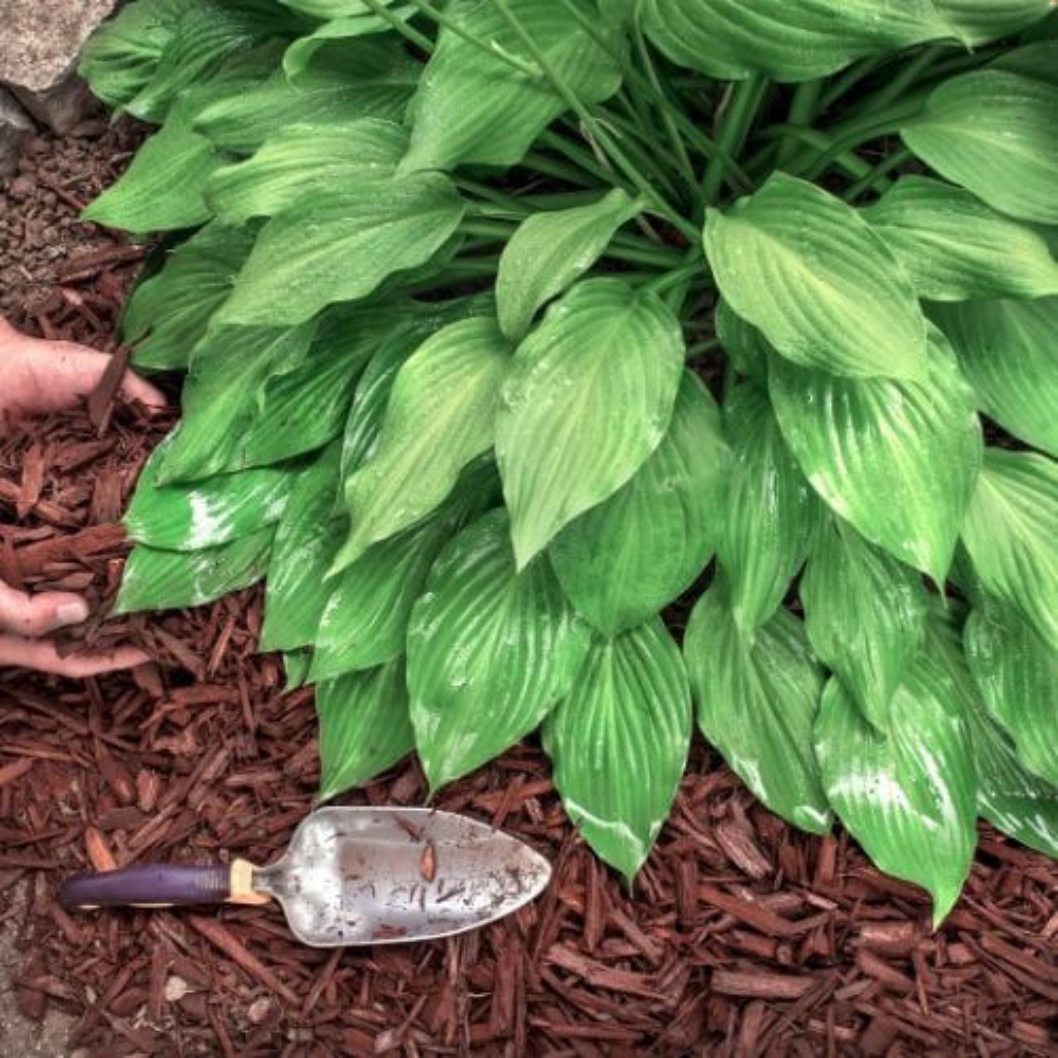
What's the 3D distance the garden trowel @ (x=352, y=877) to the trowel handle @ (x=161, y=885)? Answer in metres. Just about 0.12 m.
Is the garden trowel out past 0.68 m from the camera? Yes
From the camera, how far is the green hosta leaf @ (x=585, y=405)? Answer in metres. Roughly 1.10 m.
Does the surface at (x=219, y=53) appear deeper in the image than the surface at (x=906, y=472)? Yes
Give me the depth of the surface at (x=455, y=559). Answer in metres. Approximately 1.22 m.
